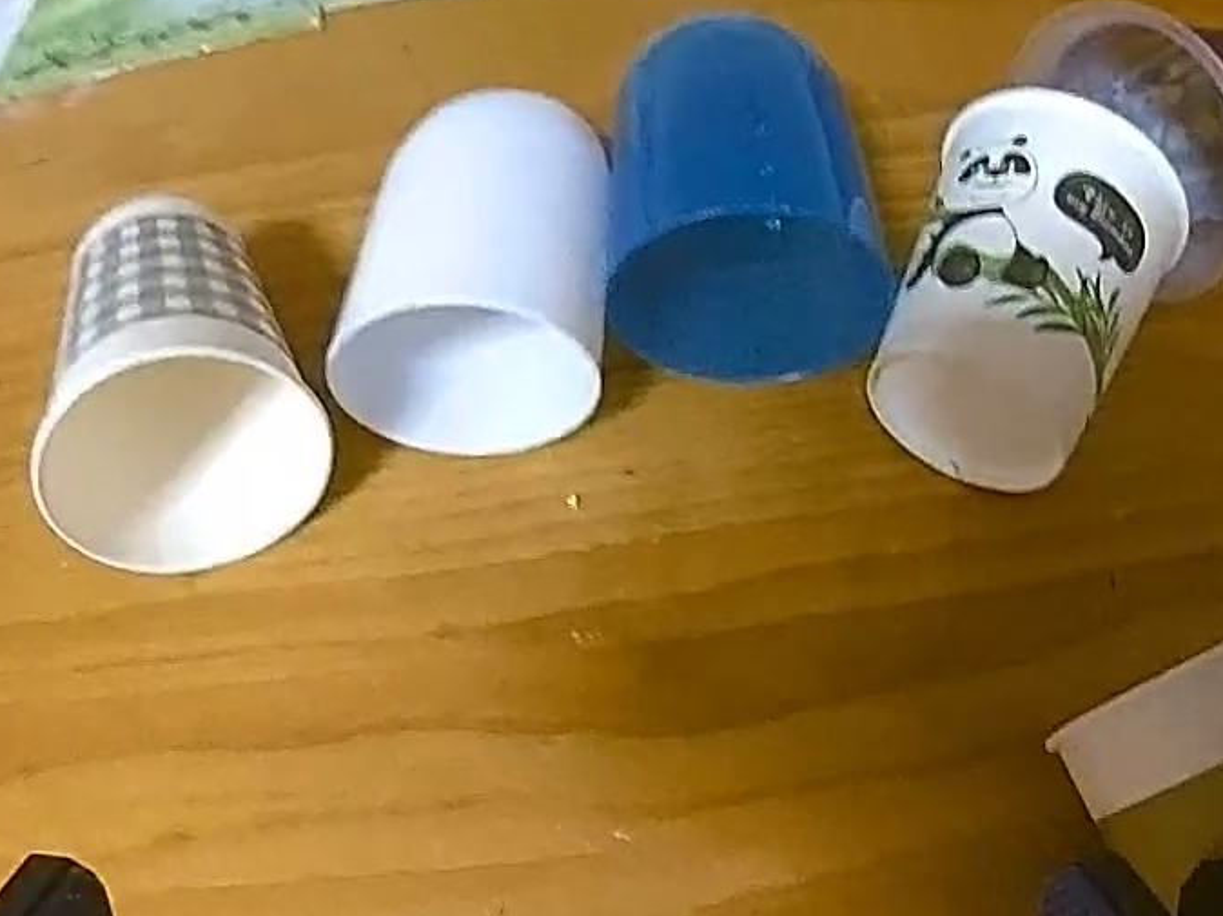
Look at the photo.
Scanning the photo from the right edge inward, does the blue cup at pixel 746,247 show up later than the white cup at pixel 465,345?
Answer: no
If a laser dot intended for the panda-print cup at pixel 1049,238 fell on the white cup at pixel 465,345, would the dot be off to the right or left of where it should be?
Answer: left
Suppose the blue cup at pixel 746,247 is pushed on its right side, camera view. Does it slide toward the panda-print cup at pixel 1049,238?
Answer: no
